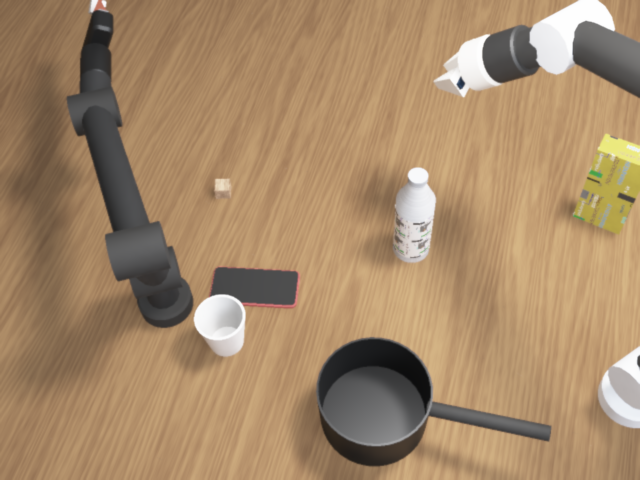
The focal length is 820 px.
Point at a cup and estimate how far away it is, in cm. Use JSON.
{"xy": [221, 323], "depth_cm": 135.0}
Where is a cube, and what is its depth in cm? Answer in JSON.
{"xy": [222, 188], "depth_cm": 149.3}
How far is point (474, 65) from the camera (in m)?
1.177
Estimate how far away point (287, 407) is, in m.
1.280
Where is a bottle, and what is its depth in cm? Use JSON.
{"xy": [413, 218], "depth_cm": 131.1}
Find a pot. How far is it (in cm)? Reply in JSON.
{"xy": [390, 403], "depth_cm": 127.3}
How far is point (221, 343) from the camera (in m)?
1.274
